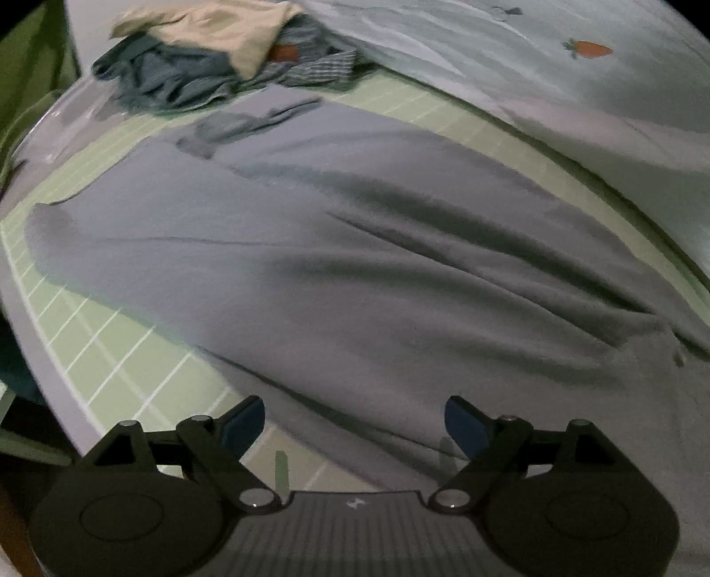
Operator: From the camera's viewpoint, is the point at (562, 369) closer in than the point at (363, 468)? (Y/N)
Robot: N
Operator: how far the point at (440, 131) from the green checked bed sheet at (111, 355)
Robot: 43.5 cm
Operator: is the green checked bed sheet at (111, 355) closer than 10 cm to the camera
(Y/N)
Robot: N
